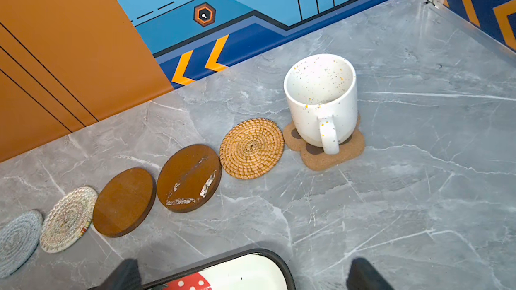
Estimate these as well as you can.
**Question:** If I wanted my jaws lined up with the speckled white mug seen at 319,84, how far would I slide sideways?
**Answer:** Right: 10.9 centimeters.

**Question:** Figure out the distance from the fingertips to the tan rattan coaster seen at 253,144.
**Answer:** 35.3 centimeters.

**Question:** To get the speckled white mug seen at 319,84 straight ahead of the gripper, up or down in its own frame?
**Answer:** Down.

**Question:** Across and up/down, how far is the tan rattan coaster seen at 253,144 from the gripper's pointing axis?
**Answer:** Right: 1.2 centimeters, down: 15.5 centimeters.

